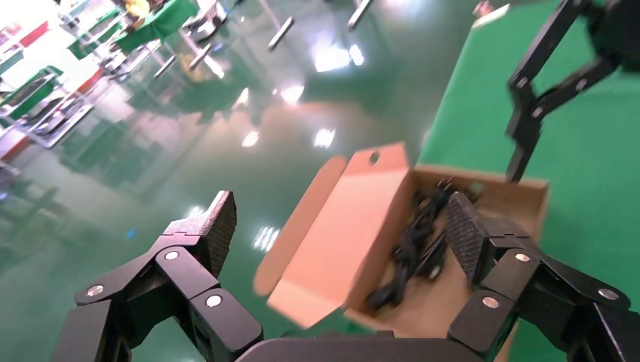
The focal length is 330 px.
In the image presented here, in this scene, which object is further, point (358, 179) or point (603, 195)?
point (358, 179)

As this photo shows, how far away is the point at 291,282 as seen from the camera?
1.748 feet

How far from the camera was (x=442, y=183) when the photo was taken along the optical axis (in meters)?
0.48

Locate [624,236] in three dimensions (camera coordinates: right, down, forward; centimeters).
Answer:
(34.4, 5.9, 36.9)

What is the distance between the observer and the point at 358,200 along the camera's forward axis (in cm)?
55.9

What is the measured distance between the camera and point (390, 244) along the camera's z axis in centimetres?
48.3

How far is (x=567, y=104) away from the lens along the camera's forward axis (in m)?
0.50

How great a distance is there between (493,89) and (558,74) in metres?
0.10

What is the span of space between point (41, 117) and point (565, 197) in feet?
20.21

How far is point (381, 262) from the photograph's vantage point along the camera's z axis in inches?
18.45

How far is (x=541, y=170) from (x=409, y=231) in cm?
20.7

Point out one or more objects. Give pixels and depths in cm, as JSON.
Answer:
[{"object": "lid", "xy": [340, 227], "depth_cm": 54.7}]

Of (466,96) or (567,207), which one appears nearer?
(567,207)

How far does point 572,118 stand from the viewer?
48.6 centimetres

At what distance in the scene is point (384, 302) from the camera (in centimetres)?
43.9

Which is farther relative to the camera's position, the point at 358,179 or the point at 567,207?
the point at 358,179

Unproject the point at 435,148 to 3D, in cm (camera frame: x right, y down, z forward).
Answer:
(20.2, -6.3, 57.5)

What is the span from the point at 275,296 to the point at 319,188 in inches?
8.35
